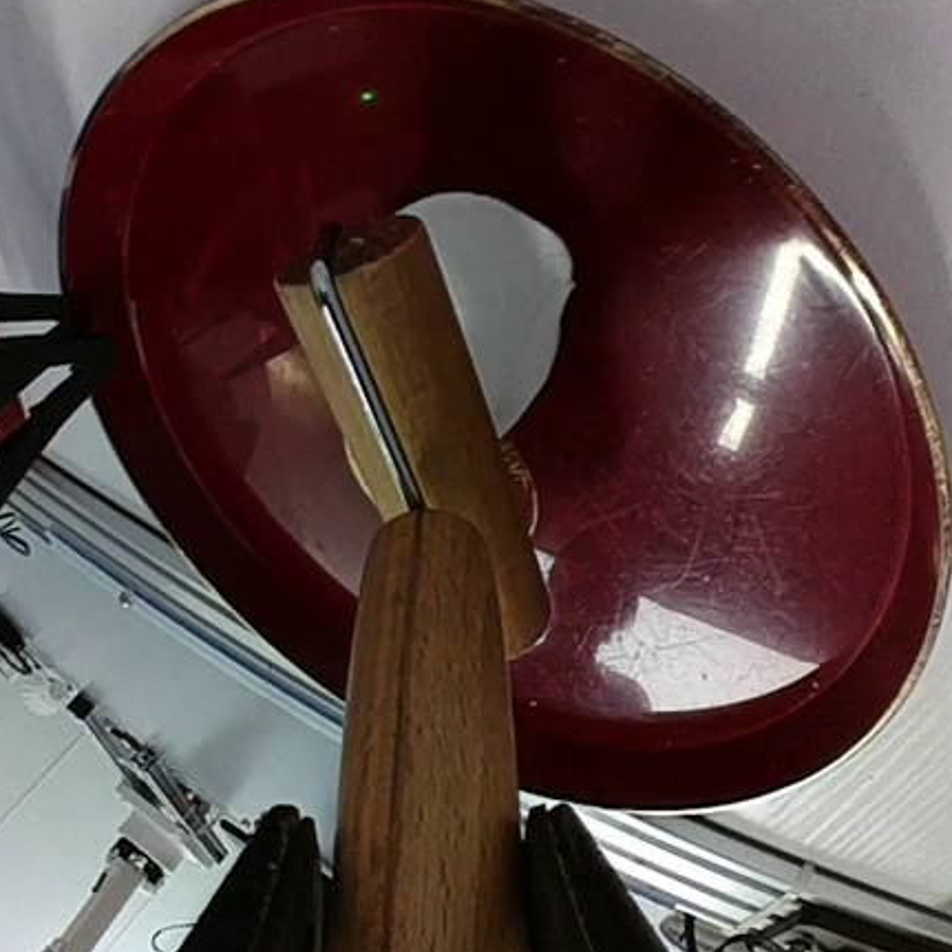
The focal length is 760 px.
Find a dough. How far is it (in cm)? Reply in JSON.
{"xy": [509, 277], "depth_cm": 18.1}
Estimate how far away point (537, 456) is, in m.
0.212
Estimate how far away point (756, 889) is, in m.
0.287
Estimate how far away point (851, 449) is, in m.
0.154
